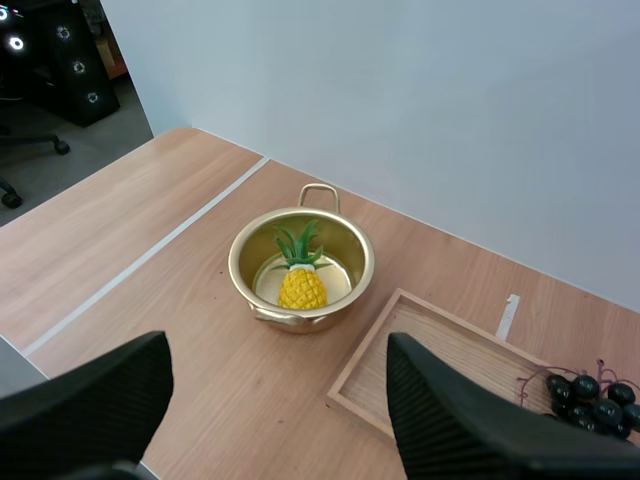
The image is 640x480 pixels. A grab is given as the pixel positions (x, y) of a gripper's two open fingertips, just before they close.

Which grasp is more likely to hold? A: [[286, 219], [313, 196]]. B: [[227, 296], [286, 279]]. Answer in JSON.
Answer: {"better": "B", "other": "off_balance"}

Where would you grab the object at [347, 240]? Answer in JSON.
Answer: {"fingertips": [[224, 293], [292, 268]]}

